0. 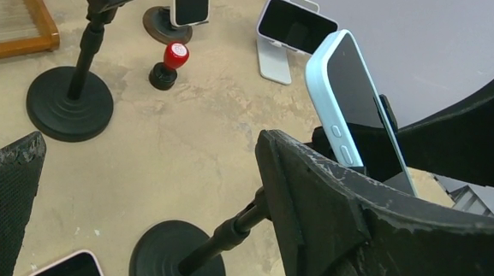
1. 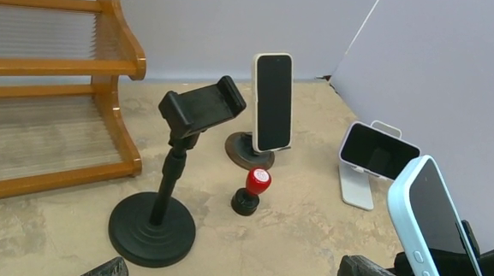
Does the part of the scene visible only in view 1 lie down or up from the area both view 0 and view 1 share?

Up

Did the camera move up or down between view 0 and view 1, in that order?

Up

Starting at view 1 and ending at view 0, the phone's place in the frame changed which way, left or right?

Left

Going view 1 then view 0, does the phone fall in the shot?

No

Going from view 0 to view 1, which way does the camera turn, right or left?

Left

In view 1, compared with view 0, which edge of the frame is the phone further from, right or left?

Left

